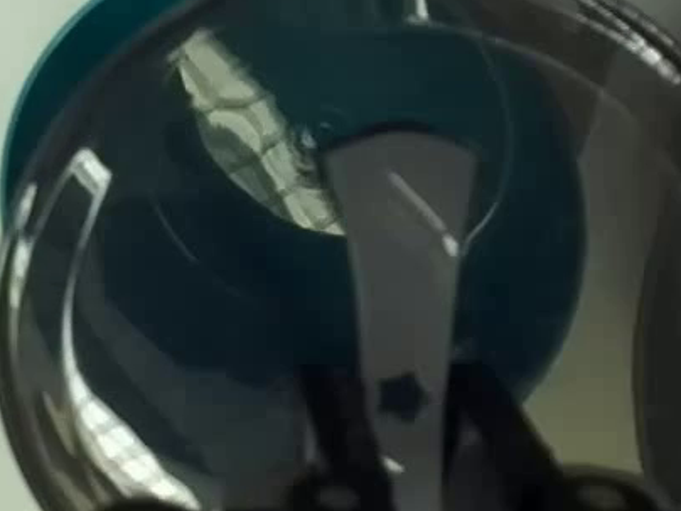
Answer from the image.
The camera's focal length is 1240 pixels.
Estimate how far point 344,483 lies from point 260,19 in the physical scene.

3.2 in

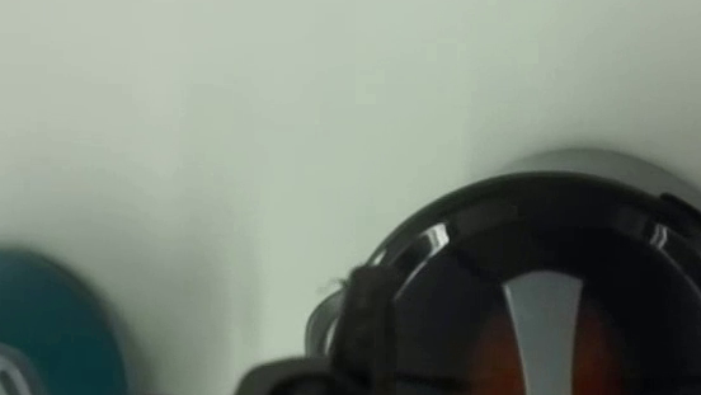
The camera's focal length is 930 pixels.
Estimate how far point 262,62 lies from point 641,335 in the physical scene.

7.0 in

